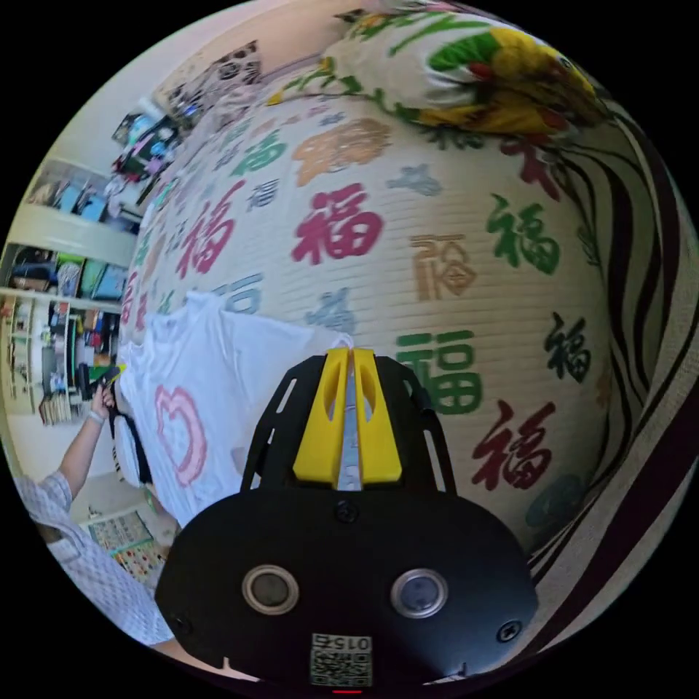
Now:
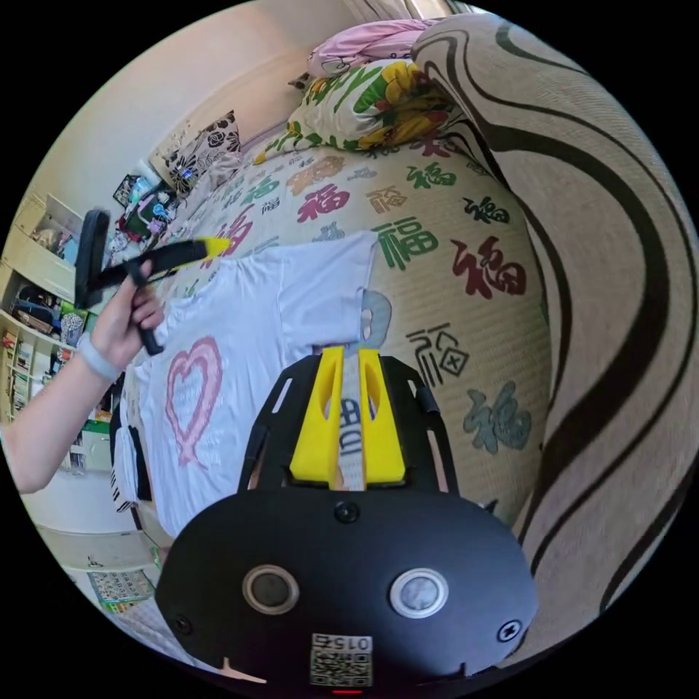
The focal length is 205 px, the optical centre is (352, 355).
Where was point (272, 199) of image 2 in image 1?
[269, 181]
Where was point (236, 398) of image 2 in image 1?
[223, 476]
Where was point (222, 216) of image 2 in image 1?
[210, 184]
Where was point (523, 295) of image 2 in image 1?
[529, 491]
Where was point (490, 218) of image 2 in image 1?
[568, 369]
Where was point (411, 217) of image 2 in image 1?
[469, 332]
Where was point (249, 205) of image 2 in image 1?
[239, 181]
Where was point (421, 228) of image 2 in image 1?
[474, 366]
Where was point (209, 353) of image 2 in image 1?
[191, 413]
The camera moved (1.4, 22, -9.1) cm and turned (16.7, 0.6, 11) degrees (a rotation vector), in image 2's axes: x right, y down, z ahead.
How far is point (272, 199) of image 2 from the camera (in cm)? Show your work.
In image 1: (269, 181)
Lens distortion: too large to triangulate
Depth ~ 40.3 cm
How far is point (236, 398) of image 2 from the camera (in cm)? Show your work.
In image 1: (223, 476)
Lens distortion: too large to triangulate
Depth ~ 26.8 cm
